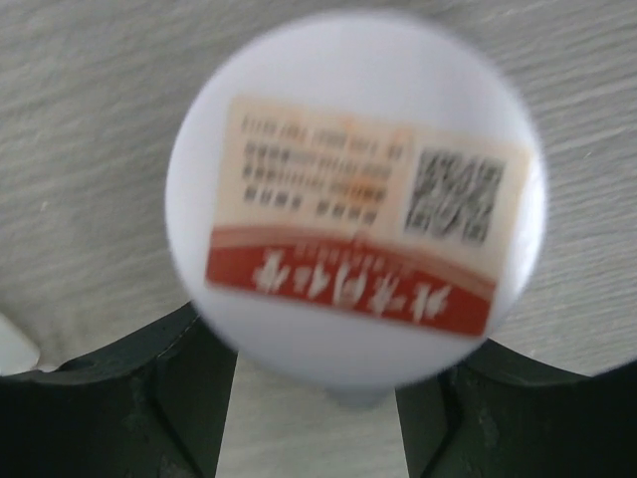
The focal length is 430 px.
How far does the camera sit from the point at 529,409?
4.8 centimetres

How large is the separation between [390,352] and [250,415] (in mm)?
113

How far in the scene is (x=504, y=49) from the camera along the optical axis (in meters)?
0.139

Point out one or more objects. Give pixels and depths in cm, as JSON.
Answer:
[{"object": "white bottle", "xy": [357, 199], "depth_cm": 6.7}]

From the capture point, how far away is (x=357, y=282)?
0.069m

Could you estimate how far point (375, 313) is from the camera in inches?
2.74

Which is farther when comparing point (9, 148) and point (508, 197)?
point (9, 148)

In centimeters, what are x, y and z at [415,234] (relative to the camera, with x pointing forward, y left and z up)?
(6.7, -1.5, 0.1)

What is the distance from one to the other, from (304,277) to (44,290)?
0.140 m

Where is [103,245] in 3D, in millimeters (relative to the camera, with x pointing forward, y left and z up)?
(159, 80, -2)

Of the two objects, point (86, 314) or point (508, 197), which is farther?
point (86, 314)

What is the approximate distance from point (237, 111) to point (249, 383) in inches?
4.82

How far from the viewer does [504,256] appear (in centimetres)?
6.7

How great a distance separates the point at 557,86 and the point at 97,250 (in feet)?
0.560

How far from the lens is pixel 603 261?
14.7cm

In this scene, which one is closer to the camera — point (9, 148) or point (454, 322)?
point (454, 322)

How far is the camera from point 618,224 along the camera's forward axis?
14.4 cm

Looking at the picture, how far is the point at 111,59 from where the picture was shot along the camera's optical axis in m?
0.149
